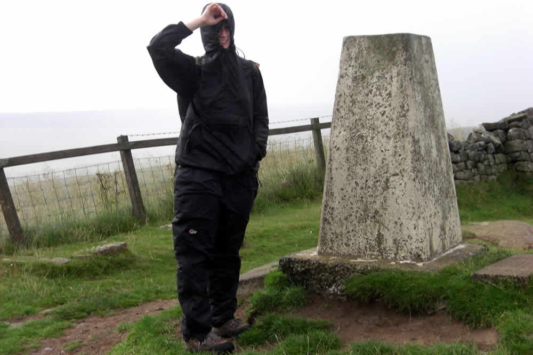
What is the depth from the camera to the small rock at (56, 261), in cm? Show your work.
Edge pixels: (39, 260), (70, 260)
Real span across the line of sight ≈ 38.9 cm
Apparent span = 70 − 39 = 31 px
Focal length ≈ 570 px
Distance = focal length × real span ÷ apparent span = 570 × 38.9 ÷ 31 = 715.3 cm
